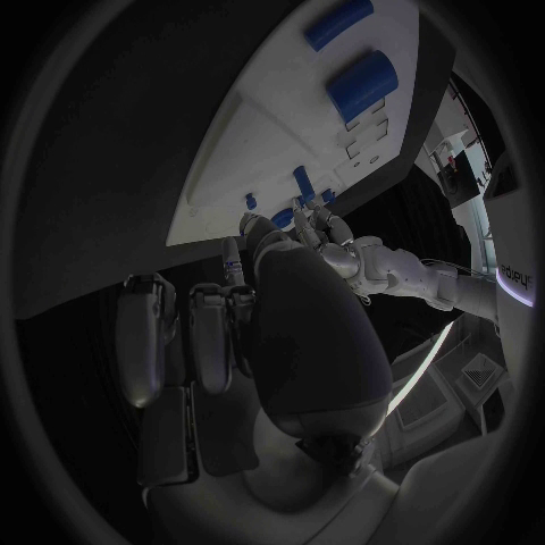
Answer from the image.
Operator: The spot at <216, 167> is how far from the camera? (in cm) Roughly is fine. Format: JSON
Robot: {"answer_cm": 12}
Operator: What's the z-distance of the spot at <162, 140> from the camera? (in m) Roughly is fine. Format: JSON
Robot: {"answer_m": 0.09}
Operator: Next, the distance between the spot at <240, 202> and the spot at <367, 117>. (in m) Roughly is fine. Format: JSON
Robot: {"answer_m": 0.18}
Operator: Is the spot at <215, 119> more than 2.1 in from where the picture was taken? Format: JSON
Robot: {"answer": true}
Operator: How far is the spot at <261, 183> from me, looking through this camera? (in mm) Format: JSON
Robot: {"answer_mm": 177}
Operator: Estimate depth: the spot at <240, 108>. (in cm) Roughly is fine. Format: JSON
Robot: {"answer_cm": 8}
